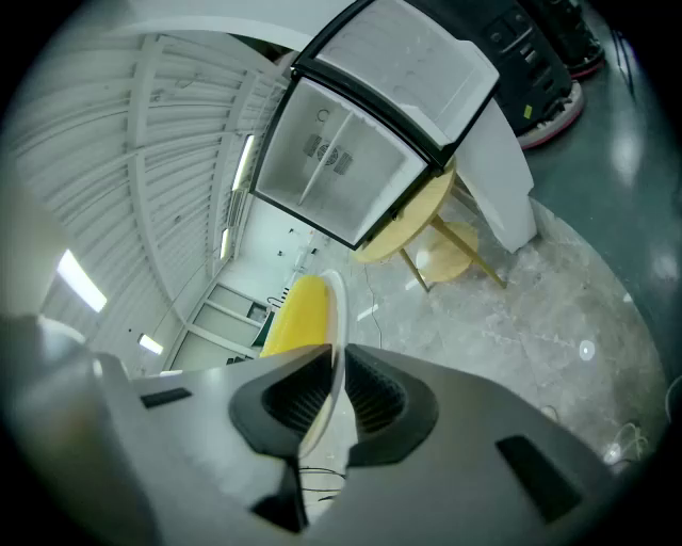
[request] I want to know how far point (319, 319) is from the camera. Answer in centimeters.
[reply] 12.6 centimeters
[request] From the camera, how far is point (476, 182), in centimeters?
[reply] 49.2 centimeters
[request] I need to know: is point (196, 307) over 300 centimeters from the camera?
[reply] yes
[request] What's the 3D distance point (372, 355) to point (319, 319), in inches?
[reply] 2.1 inches
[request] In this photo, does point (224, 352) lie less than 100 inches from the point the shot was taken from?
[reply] no
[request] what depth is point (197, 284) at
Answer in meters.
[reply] 3.803 meters
